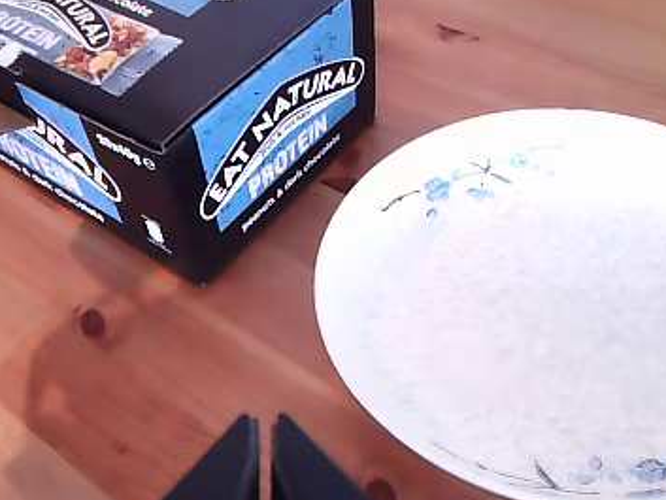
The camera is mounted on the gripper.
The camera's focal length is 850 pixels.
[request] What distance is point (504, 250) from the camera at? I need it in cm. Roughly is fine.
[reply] About 39 centimeters
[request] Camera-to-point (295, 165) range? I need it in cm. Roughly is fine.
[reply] About 42 centimeters
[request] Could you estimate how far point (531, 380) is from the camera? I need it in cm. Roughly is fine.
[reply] About 35 centimeters
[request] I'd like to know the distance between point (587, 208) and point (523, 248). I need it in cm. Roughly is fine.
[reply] About 4 centimeters
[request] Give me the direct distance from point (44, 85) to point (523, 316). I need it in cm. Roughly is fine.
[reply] About 23 centimeters
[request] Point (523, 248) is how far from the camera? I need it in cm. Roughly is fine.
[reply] About 39 centimeters
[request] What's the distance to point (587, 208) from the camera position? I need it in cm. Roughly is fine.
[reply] About 40 centimeters
